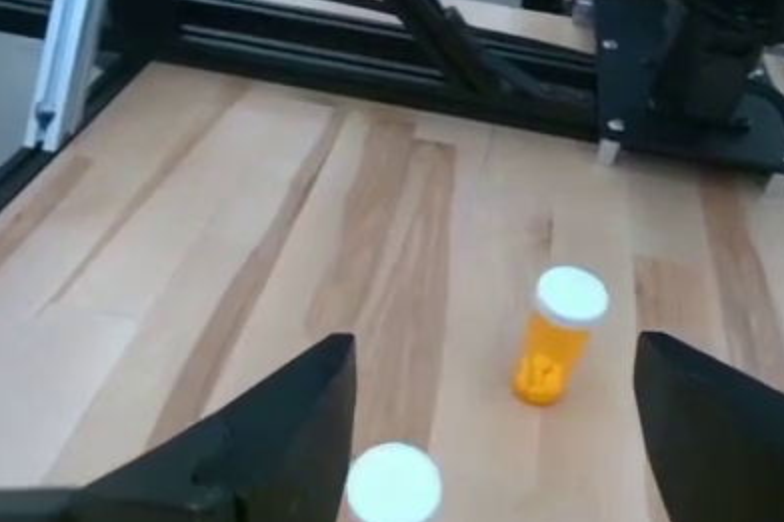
Would a coin placed midway between the white cap at (393, 485) and the pale orange medicine bottle at (569, 309) be on the left of the pale orange medicine bottle at (569, 309) in the photo?
Answer:
yes
Is the pale orange medicine bottle at (569, 309) inside a full-height crop that spans from the image's left edge to the gripper?
Answer:
no
